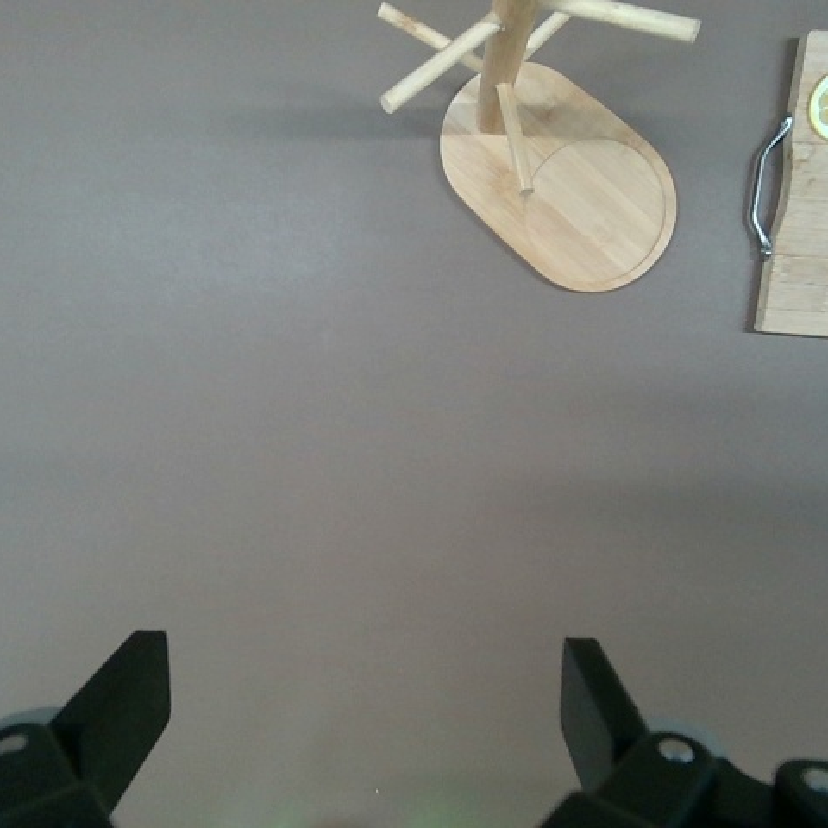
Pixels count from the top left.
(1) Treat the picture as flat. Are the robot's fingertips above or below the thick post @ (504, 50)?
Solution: below
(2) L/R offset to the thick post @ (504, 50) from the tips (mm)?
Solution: 65 to the right
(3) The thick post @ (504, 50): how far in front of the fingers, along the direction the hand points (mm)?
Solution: 245
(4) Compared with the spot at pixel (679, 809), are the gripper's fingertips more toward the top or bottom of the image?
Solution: top
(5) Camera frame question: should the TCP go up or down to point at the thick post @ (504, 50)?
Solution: up
